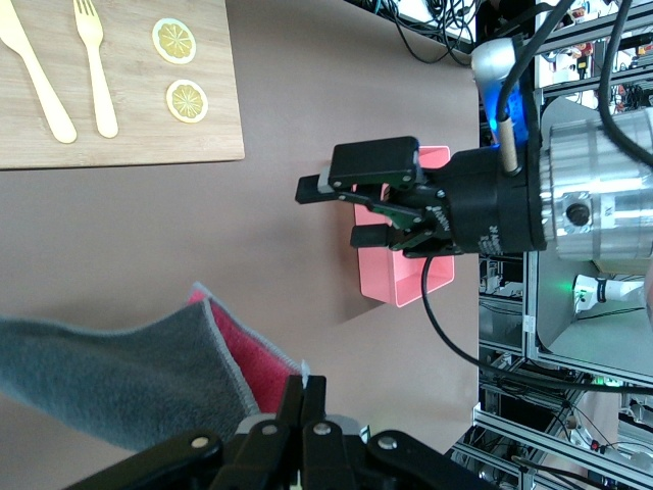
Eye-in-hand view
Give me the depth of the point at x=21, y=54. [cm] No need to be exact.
~43 cm
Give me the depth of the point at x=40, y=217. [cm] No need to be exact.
~45 cm
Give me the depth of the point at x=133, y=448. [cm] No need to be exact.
~22 cm
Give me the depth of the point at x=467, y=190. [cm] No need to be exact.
~34 cm
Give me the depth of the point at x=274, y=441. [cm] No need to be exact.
~11 cm
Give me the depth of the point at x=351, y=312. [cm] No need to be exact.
~87 cm
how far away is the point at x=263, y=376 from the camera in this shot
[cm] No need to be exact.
~22 cm
